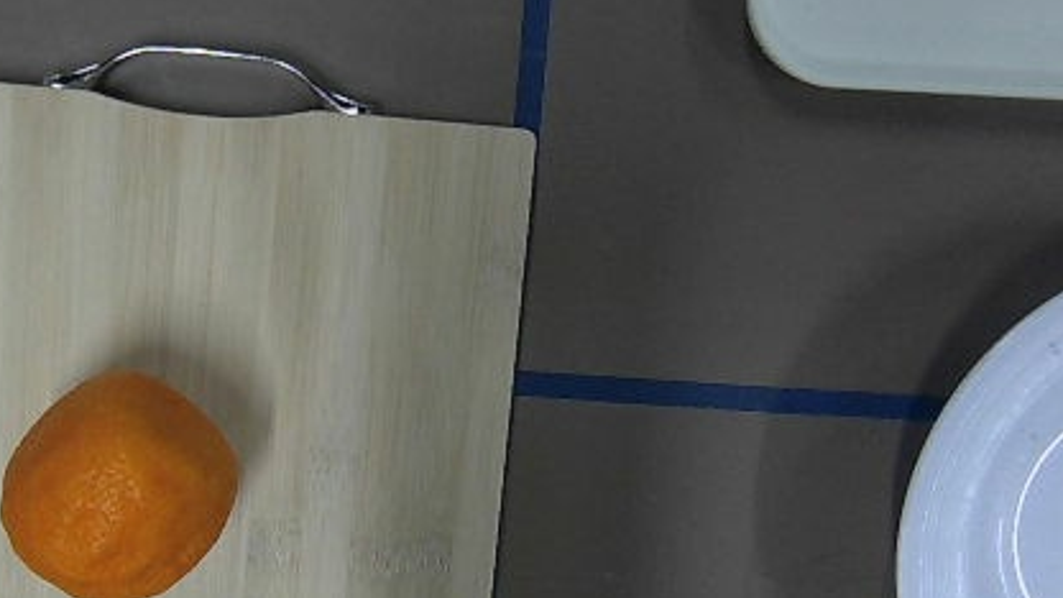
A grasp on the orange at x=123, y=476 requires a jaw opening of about three inches.
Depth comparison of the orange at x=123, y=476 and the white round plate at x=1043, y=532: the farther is the white round plate.
